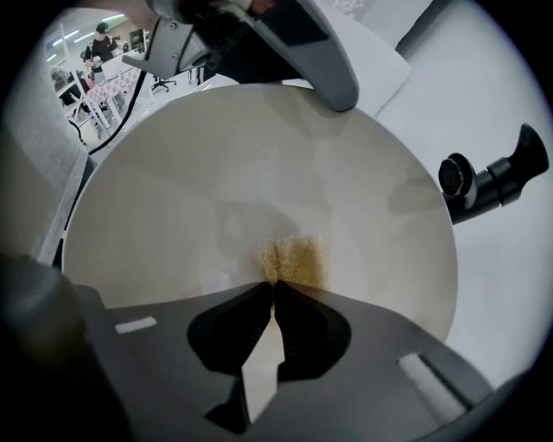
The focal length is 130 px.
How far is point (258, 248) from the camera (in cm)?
10.7
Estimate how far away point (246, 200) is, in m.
0.10
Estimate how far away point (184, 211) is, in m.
0.10
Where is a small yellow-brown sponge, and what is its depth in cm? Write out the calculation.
Position in the image: (294, 260)
Edge pixels: (259, 262), (325, 262)
Apparent size = 325 - 259 = 66 px
Real size ≈ 5.3 cm
Depth = focal length * real size / apparent size = 130 * 5.3 / 66 = 10.4 cm
